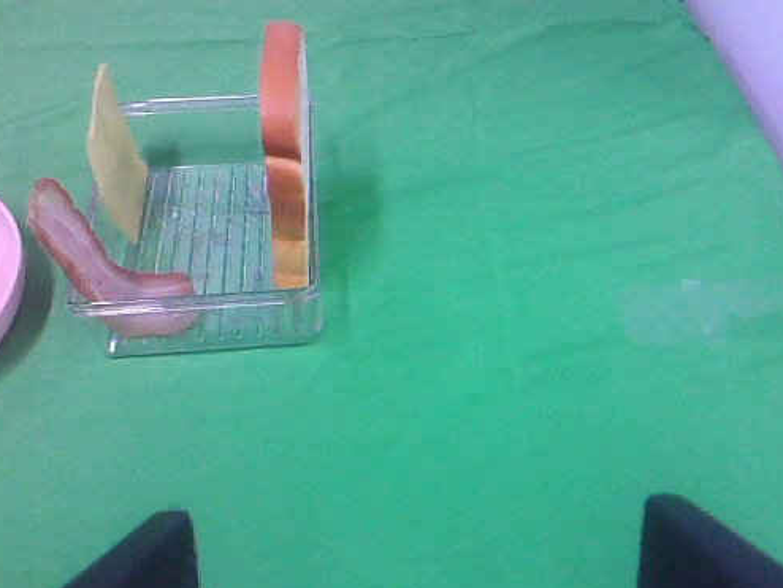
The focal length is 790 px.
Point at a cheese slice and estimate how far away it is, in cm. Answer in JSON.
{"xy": [118, 165], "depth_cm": 50.5}
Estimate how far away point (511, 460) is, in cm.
41.3
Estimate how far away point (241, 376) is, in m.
0.448
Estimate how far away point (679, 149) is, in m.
0.584
